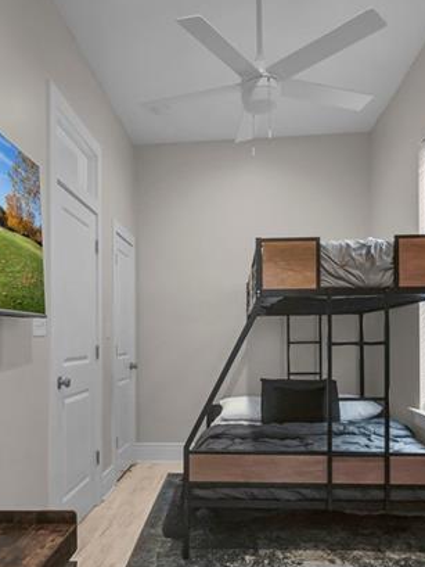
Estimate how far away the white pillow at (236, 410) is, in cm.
406.6
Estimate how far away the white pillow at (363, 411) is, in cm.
388.5
